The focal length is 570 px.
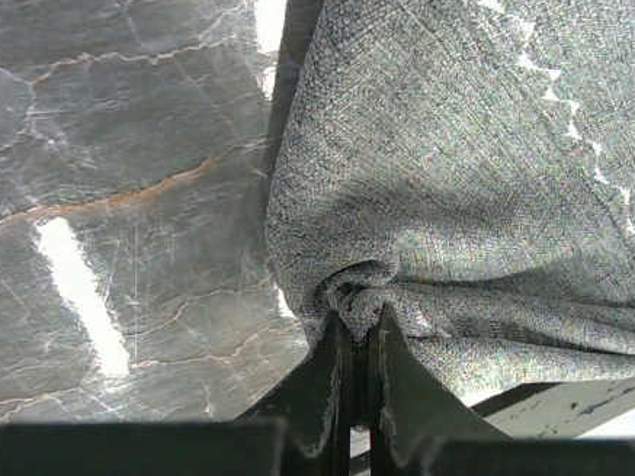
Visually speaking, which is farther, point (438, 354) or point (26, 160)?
point (438, 354)

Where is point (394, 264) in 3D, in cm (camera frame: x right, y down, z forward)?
(2.0, 0.7, 14.8)

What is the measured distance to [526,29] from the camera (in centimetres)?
12.0

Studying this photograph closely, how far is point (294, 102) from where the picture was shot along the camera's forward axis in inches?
4.54

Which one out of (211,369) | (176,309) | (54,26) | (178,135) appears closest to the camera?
(54,26)

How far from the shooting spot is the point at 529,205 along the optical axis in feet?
0.521

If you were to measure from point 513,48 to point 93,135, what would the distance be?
8.8cm

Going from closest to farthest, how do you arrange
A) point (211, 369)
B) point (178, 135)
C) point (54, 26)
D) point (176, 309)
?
point (54, 26)
point (178, 135)
point (176, 309)
point (211, 369)

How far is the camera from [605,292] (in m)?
0.193

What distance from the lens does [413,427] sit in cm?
7.3

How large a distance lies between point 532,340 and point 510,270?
0.086 feet

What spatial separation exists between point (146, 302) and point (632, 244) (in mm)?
156

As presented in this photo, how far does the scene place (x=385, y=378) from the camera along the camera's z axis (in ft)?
0.314

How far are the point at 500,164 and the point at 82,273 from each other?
0.103 meters

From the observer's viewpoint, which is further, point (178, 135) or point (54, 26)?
point (178, 135)

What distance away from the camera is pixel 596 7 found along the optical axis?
4.80 inches

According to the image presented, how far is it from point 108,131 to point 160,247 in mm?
32

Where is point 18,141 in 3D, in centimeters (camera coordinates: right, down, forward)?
(-5.0, -1.6, 10.1)

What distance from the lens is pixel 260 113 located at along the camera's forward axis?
115 millimetres

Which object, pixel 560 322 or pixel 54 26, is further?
pixel 560 322

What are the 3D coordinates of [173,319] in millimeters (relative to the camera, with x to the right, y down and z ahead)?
(-36, 21, 148)

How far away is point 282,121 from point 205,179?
2.0 cm

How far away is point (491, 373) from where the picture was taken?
0.557 ft
